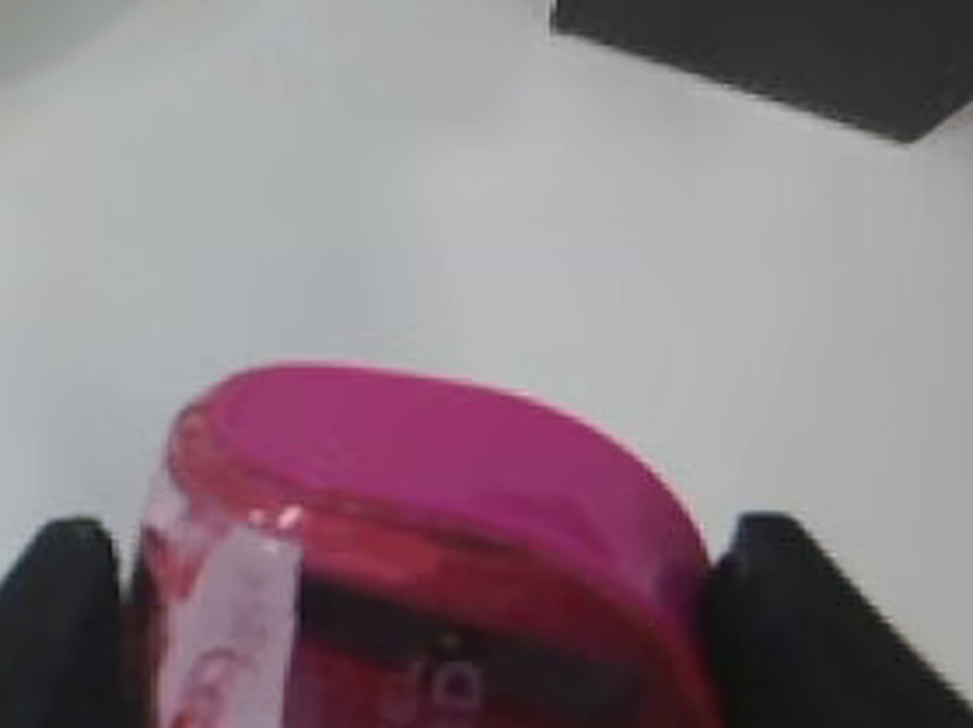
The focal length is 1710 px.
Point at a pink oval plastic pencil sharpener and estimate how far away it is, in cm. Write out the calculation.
Pixel: (425, 659)
Opposite edges: (134, 658), (705, 658)
Size in the image = 705 - 134 = 571 px
Real size ≈ 3.5 cm
Distance from the camera = focal length · real size / size in the image = 1710 · 3.5 / 571 = 10.5 cm
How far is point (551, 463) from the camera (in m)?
0.110
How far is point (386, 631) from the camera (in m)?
0.105
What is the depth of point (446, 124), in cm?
31.8
